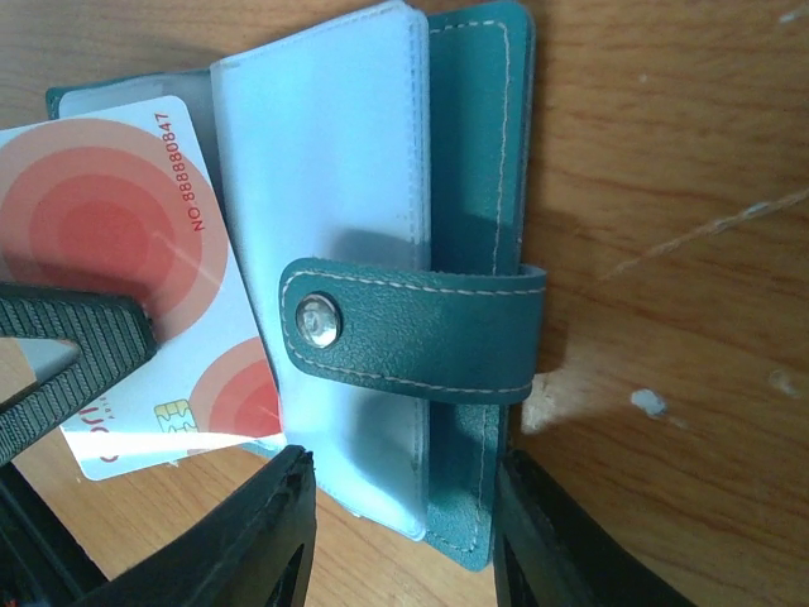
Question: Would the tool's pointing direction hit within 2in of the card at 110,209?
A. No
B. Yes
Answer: A

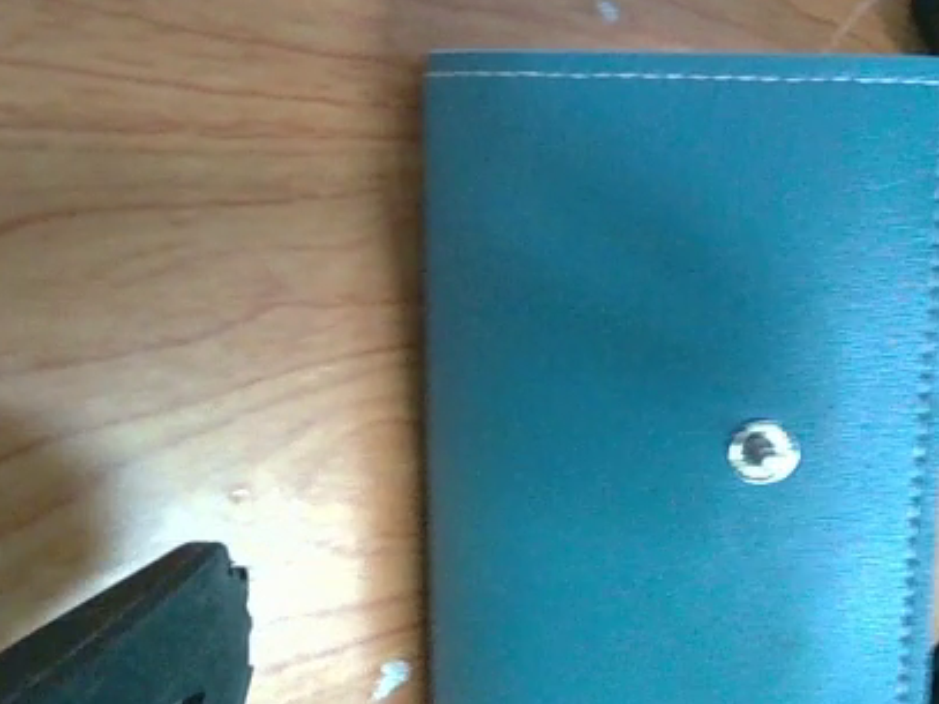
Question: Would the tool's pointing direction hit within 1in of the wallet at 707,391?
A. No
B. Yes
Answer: B

